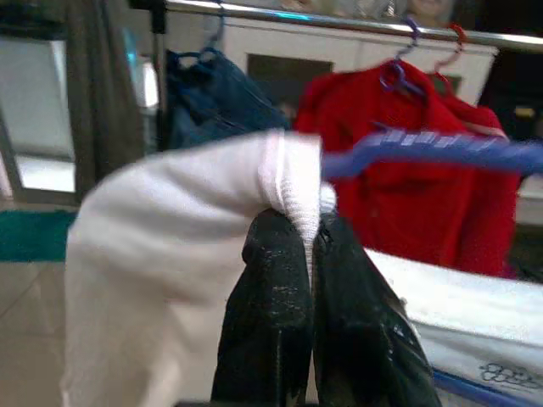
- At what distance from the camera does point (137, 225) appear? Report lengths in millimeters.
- 129 mm
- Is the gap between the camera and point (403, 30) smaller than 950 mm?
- yes
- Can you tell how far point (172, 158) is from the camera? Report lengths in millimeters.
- 117 mm
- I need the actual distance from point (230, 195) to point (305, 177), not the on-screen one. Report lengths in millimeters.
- 27 mm
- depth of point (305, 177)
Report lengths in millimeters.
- 85 mm
